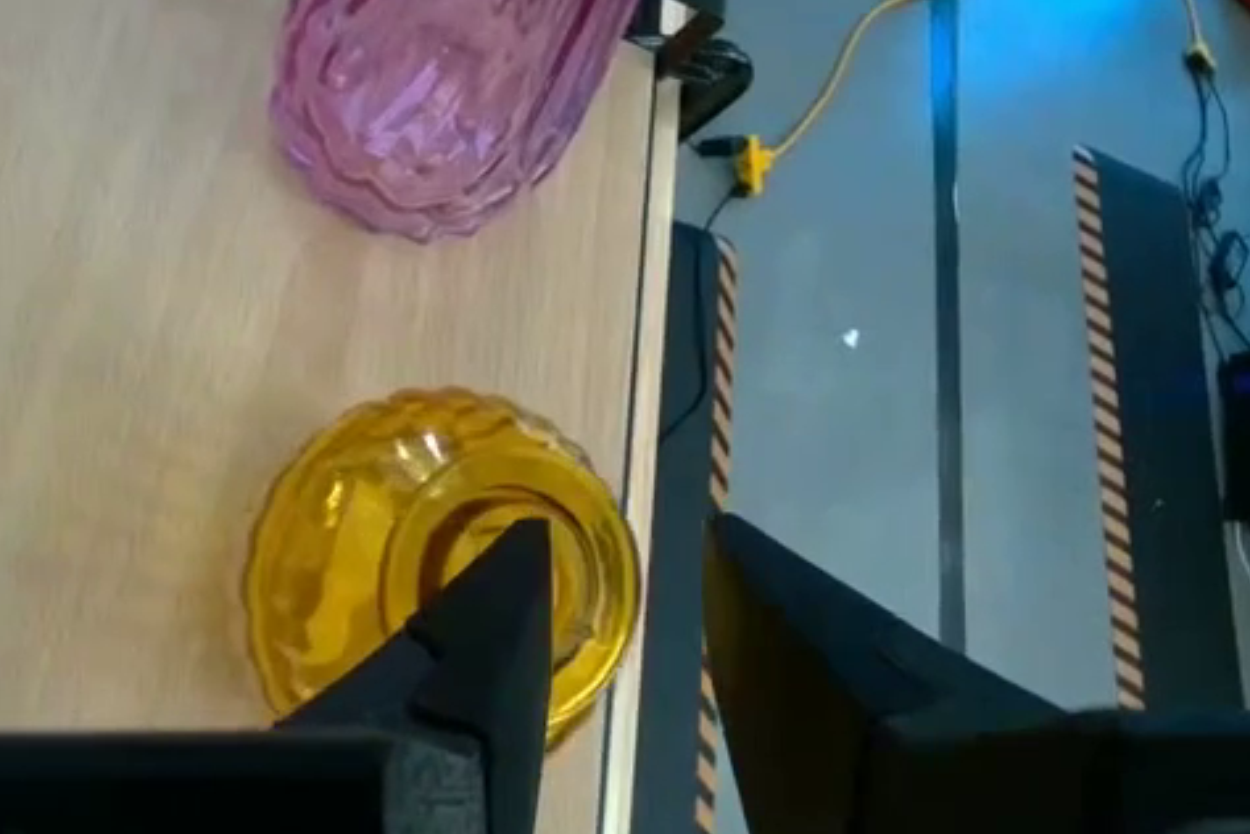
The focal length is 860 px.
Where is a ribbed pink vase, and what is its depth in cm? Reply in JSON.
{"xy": [454, 22], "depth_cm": 16.3}
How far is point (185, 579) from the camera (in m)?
0.177
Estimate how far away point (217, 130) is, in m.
0.196
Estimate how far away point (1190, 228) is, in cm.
238.0
